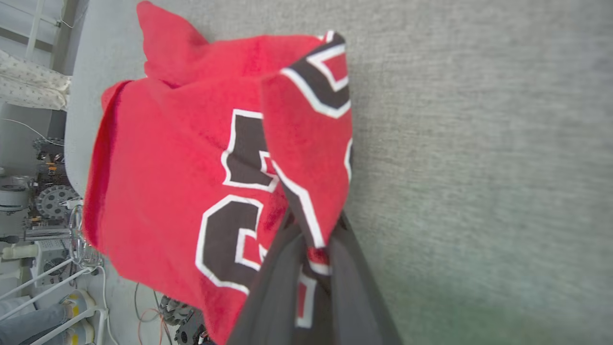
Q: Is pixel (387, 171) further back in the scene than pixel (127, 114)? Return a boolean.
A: false
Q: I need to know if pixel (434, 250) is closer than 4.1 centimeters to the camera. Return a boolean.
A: false
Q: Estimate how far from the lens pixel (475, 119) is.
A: approx. 7.9 centimeters
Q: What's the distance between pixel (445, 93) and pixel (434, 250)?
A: approx. 5.8 centimeters
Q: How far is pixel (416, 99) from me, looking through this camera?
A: approx. 8.9 centimeters
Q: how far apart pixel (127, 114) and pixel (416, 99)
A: approx. 18.2 centimeters
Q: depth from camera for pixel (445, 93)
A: approx. 8.4 centimeters
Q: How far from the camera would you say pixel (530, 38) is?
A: approx. 7.1 centimeters
